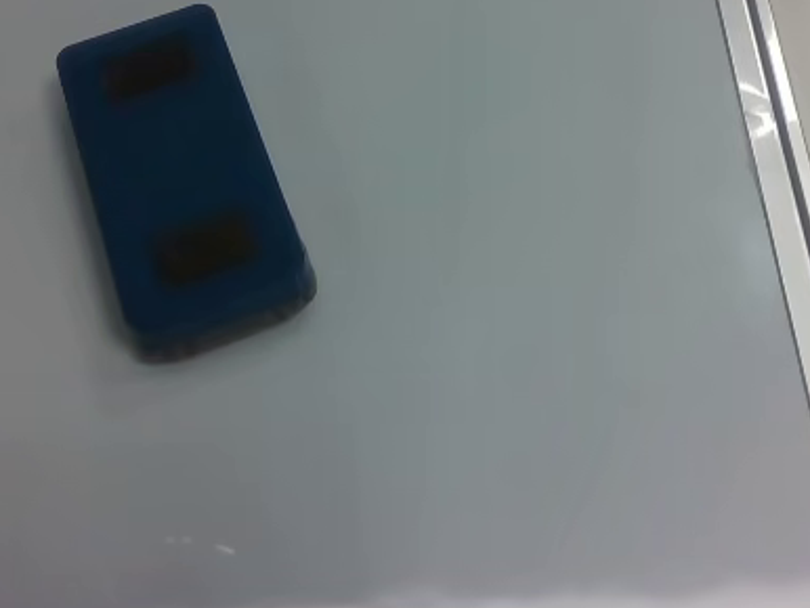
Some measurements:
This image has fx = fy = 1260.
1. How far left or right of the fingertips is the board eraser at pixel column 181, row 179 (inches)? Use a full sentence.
The left/right gap between the gripper fingers and the board eraser at pixel column 181, row 179 measures 2.7in left.
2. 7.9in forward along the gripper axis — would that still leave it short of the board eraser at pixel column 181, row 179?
yep
